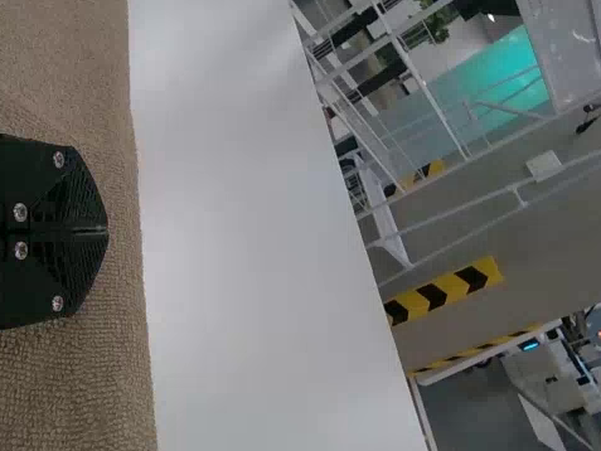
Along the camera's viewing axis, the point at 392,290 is two hundred thirty-seven centimetres out.
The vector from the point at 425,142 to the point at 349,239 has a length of two hundred fifteen centimetres.
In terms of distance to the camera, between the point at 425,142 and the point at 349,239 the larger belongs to the point at 425,142.
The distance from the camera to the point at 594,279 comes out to two hundred thirty-four centimetres.
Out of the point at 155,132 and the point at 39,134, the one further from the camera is the point at 155,132.
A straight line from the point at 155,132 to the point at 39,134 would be twelve centimetres long.
